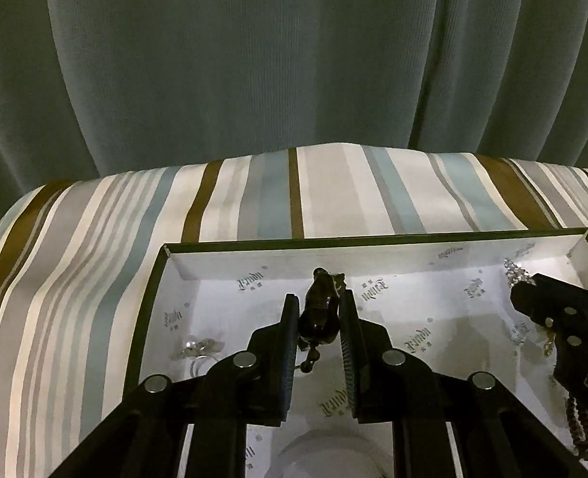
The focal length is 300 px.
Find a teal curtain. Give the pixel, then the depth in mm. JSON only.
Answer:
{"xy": [316, 29], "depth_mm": 357}

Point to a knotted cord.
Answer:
[321, 312]

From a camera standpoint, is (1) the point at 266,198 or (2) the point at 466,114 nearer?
(1) the point at 266,198

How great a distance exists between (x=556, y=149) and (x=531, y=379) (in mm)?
832

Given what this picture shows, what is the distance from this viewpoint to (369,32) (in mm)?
360

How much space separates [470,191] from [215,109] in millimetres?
412

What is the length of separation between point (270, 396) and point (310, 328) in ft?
0.159

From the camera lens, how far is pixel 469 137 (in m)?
0.525

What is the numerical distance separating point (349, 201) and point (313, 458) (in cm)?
18.5

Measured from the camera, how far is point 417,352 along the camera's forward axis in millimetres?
149

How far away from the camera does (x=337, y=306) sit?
0.384 feet

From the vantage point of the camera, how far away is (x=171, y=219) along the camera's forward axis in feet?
0.804

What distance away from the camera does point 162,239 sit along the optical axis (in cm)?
22.8

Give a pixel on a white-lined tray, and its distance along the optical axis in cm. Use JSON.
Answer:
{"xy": [374, 242], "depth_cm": 16.5}

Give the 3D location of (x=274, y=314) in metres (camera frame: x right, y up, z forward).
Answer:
(-0.012, -0.044, 0.170)

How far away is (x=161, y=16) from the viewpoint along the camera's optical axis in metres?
0.317

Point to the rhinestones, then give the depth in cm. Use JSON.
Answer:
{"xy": [518, 273], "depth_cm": 14.4}

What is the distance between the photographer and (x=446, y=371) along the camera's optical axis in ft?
0.456

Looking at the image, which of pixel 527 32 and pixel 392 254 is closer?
pixel 392 254

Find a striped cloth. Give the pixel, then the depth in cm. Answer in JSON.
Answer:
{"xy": [76, 292], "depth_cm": 18.2}

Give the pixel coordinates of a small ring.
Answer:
(199,350)

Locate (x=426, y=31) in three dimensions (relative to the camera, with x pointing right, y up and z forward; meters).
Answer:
(0.204, 0.330, 0.347)

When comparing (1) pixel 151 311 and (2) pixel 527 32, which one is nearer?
(1) pixel 151 311
